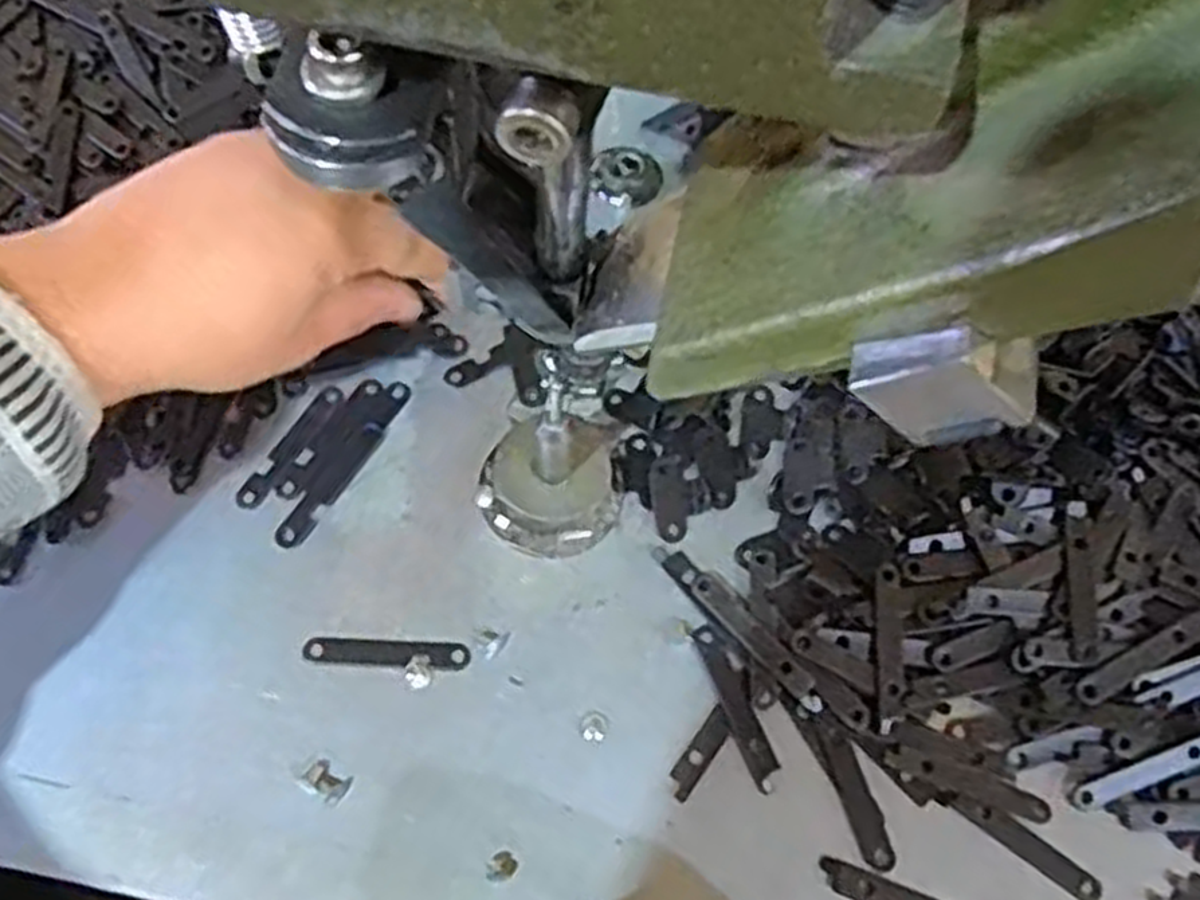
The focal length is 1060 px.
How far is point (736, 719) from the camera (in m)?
0.332
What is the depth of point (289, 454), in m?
0.361
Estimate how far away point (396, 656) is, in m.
0.334
